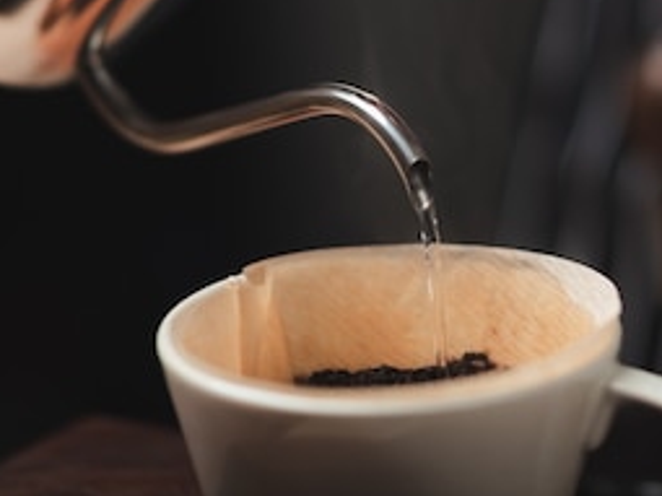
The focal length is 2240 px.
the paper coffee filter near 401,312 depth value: 20 in
